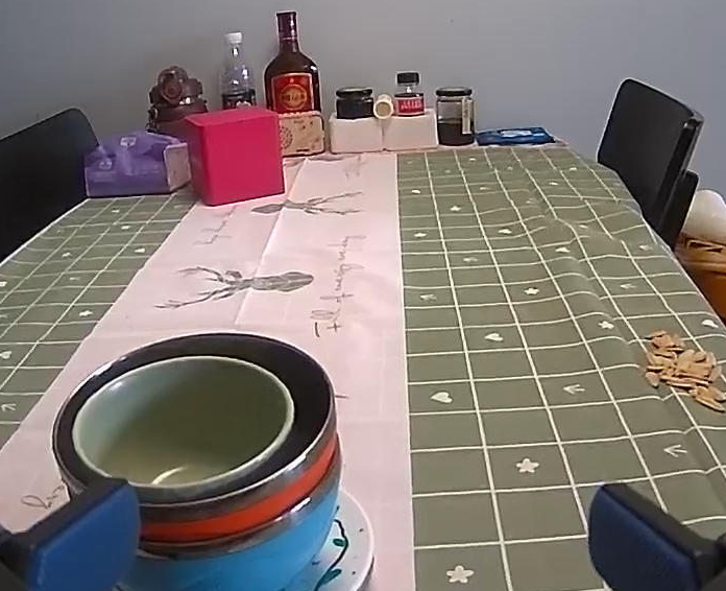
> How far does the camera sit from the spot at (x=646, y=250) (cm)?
approx. 82.8 centimeters
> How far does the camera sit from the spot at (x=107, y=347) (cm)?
approx. 69.5 centimeters
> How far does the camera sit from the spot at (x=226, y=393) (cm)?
approx. 37.6 centimeters
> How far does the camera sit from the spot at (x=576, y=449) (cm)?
approx. 49.9 centimeters
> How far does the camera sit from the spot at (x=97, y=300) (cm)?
approx. 80.9 centimeters
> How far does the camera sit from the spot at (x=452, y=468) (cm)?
approx. 49.5 centimeters
